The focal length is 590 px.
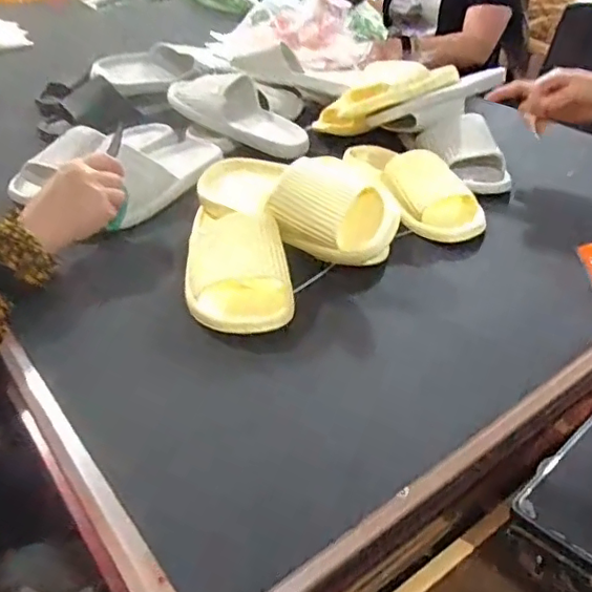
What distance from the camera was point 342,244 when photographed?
62.7 centimetres

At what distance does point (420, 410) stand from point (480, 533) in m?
0.120

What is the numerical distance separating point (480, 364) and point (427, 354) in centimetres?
5.3

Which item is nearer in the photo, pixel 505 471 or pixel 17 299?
pixel 505 471

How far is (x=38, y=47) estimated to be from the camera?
1.531 m

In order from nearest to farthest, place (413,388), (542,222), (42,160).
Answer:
(413,388) < (542,222) < (42,160)

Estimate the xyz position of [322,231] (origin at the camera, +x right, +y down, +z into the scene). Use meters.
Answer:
(0.029, -0.068, 0.626)

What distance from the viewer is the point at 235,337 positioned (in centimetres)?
60.1

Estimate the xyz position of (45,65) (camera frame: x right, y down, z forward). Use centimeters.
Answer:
(-62.4, -57.7, 153.4)

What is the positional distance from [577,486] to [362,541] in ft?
0.607

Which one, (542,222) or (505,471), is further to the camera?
(542,222)

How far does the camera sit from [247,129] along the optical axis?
0.966 meters

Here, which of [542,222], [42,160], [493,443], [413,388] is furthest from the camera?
[42,160]

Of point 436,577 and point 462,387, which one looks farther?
point 462,387

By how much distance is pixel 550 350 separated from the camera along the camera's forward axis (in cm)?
57.4

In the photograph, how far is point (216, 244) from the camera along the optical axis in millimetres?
628

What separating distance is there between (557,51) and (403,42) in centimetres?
36.7

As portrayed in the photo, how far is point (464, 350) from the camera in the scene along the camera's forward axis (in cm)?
58.4

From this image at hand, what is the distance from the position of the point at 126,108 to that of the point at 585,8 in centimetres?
99.7

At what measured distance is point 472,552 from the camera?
0.507 metres

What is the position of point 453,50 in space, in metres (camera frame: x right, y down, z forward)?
(0.354, -0.549, 1.311)

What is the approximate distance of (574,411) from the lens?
1.826ft

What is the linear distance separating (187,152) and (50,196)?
0.274 meters
